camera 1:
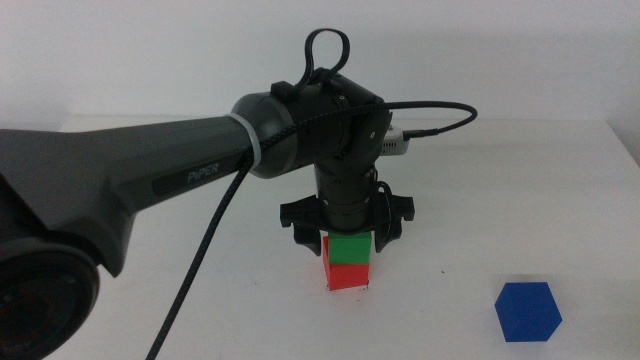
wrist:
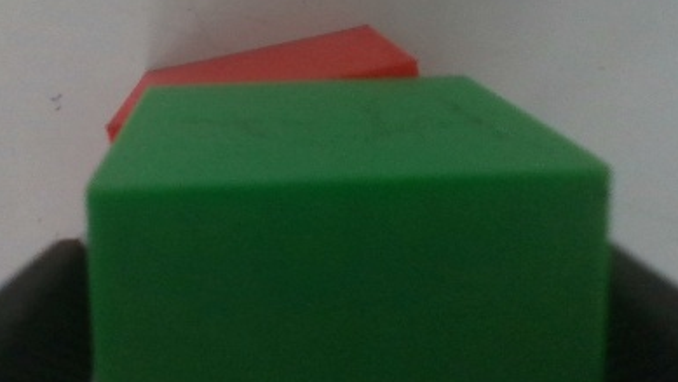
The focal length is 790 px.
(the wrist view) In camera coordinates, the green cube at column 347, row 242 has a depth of 0.092 meters.
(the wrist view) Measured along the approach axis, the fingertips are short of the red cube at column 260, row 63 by 0.056 meters.
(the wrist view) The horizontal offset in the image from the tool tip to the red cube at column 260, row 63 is 0.011 meters to the left.
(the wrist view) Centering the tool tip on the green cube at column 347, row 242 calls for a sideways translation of 0.002 meters to the right.
